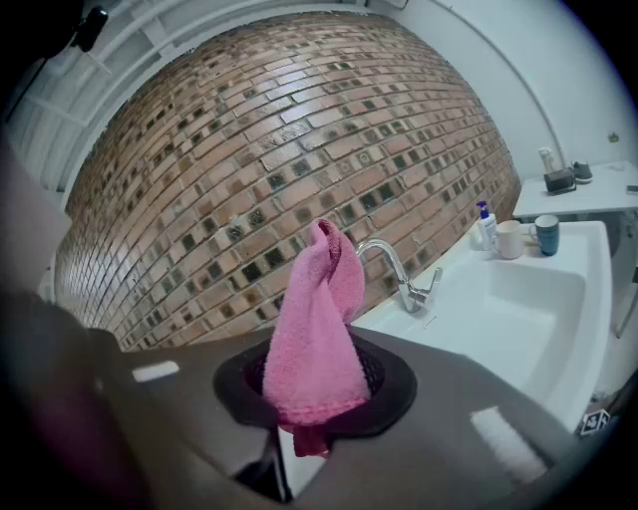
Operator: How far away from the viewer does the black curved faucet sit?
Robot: Black curved faucet not found.
